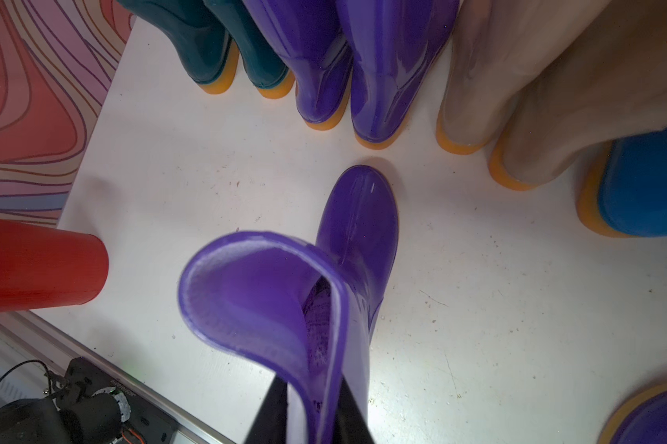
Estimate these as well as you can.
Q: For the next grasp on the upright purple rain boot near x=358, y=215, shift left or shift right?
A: I'm going with right.
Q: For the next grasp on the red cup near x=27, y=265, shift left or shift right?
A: I'm going with left.
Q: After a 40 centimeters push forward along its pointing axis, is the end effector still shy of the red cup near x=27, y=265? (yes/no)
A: No.
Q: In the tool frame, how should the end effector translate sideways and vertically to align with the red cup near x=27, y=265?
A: It's 34.1 centimeters left and 8.3 centimeters down.
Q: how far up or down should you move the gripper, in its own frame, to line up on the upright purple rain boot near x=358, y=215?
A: Move the gripper 2.4 centimeters down.
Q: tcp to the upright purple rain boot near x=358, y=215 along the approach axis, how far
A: That'd be 20.6 centimeters.
